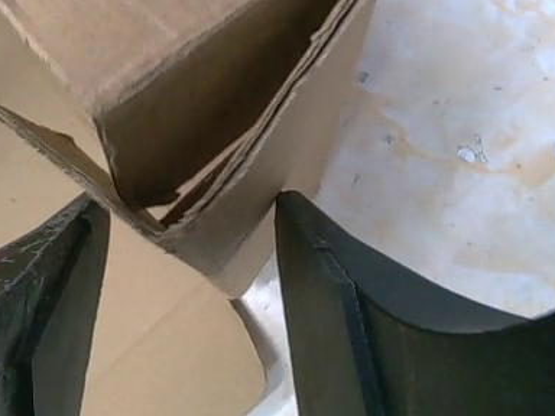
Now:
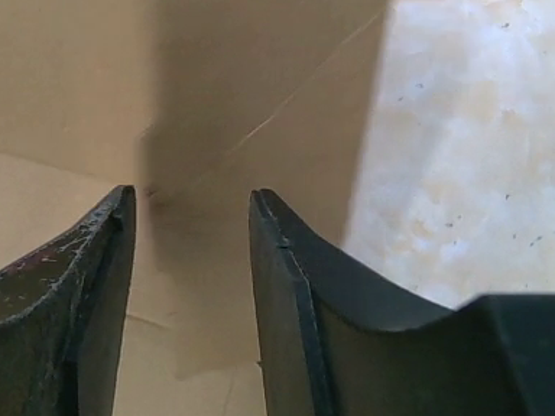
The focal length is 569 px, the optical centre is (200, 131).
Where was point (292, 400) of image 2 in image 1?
on the gripper
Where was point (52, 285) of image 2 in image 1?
on the gripper
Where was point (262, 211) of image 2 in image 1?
on the gripper
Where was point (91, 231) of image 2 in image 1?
on the gripper
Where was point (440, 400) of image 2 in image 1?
on the gripper
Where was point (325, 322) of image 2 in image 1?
on the gripper
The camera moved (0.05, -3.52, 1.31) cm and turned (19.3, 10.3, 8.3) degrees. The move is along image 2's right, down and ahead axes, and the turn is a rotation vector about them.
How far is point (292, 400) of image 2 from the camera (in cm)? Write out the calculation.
Match in image 1: it moves with the camera, so can't triangulate
Estimated depth ≈ 8.6 cm
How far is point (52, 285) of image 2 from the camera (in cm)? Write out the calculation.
Match in image 1: it moves with the camera, so can't triangulate
Estimated depth ≈ 8.2 cm
